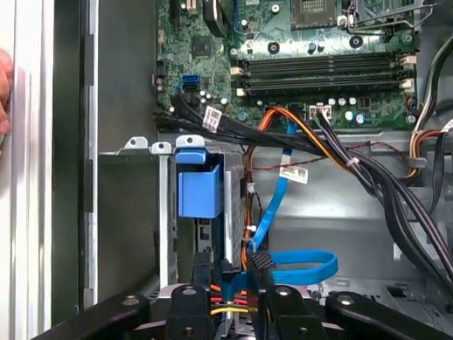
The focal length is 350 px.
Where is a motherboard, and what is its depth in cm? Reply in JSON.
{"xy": [278, 13], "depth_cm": 33.8}
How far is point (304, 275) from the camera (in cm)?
16.7
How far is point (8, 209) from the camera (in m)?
0.421
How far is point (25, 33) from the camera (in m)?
0.428
